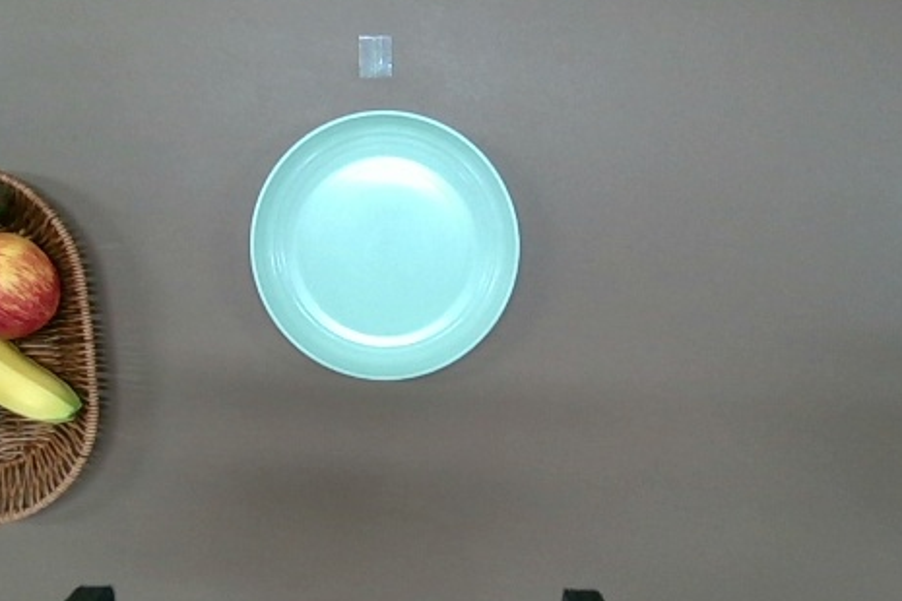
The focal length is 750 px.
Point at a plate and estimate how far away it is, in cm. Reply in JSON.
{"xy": [385, 245], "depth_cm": 57.3}
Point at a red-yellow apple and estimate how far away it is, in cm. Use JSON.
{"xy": [0, 291], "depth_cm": 50.7}
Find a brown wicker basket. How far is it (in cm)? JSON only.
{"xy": [14, 466], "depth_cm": 59.7}
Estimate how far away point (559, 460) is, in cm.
59.8
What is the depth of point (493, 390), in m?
0.59
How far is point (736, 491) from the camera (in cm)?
60.0
